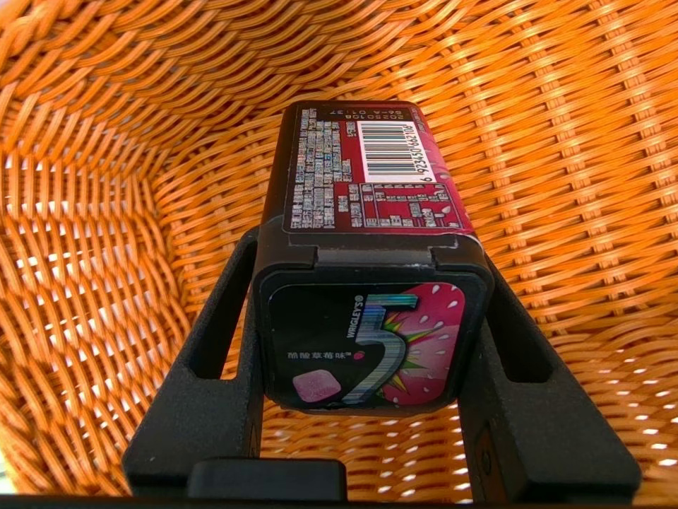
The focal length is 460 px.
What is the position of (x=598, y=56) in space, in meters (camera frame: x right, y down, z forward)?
(0.088, -0.067, 0.160)

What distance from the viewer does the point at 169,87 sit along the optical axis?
0.173 meters

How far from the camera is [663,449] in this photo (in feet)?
0.406

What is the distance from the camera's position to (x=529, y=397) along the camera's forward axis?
71 mm

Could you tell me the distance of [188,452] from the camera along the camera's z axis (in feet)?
0.201

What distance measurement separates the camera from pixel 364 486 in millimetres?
149

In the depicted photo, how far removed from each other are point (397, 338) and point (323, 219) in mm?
25

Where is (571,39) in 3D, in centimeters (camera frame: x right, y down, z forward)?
(7.9, -7.3, 16.0)

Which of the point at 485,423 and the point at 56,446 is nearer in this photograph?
the point at 485,423

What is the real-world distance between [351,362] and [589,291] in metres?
0.116

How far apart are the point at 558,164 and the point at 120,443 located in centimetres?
19.5

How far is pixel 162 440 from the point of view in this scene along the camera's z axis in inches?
2.48

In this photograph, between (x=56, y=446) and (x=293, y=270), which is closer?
(x=293, y=270)

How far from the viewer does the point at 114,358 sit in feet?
0.598

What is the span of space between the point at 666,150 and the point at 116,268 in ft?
0.689

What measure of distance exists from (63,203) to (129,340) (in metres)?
0.063

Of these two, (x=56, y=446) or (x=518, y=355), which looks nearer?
(x=518, y=355)

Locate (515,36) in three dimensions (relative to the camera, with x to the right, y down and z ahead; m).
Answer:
(0.062, -0.077, 0.165)

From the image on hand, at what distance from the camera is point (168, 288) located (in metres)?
0.208

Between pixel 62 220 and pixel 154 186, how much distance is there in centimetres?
4.4

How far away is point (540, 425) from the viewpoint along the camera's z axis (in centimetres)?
6.7
